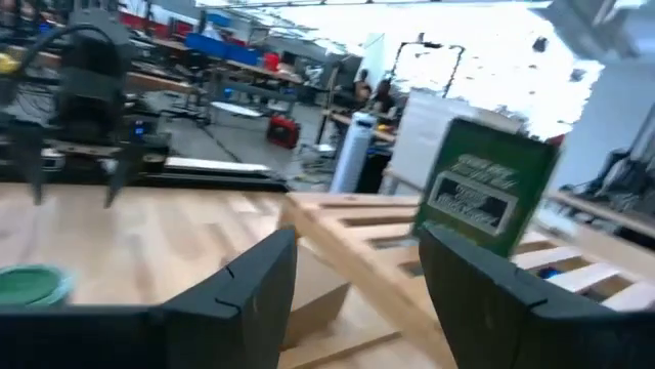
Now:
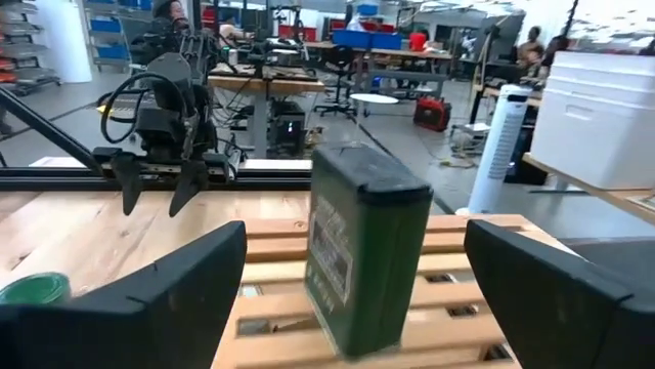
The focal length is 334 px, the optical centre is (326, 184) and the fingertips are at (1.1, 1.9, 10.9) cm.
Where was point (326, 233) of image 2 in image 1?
[469, 184]
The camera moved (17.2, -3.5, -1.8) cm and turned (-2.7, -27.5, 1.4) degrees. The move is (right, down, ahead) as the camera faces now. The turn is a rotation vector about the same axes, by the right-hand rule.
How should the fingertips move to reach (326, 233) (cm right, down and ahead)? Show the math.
Same point in image 1: (469, 184)
Lens distortion: small
With the camera's turn undone = (469, 184) rotated by (2.7, 27.5, -1.4) degrees = (734, 157)
Parallax in x = 734 - 326 = 408 px
Pixels from centre = 734 - 326 = 408 px
Depth = (focal length * move right - pixels from centre * move ahead) / parallax = (334 * 17.2 - 408 * (-1.8)) / 408 = (5744.8 - (-734.4)) / 408 = 6479.2 / 408 = 15.9 cm
Right of the camera = (x - centre x) * depth / focal length = (326 - 326) * 15.9 / 334 = 0.0 cm
Down from the camera = (y - centre y) * depth / focal length = (233 - 184) * 15.9 / 334 = 2.3 cm
From the fingertips = (right, down, depth) - fingertips = (0.0, 2.3, 15.9) - (1.1, 1.9, 10.9) = (-1.1, 0.4, 5.0) cm
Between the fingers? no
